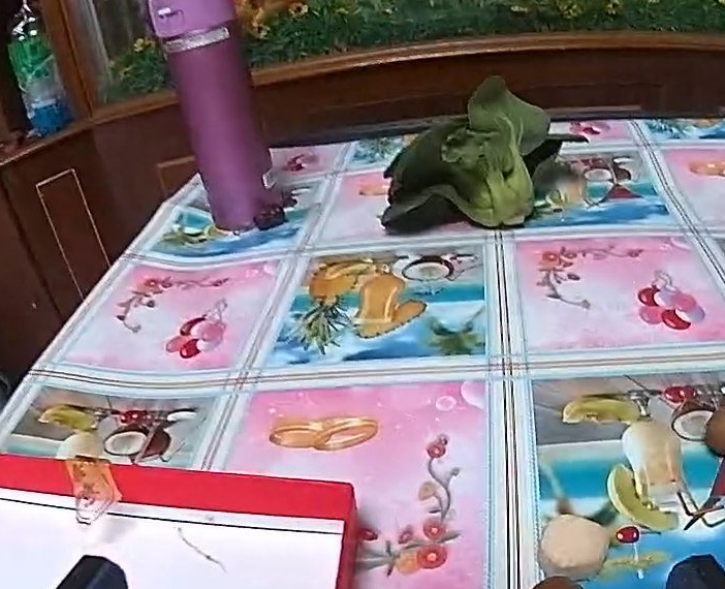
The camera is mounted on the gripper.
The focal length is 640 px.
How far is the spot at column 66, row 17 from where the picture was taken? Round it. 120 cm
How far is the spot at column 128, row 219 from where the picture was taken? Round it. 143 cm
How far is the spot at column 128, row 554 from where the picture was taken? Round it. 23 cm
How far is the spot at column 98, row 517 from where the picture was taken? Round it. 25 cm
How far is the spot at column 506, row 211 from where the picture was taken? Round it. 42 cm
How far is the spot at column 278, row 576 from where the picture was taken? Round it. 22 cm
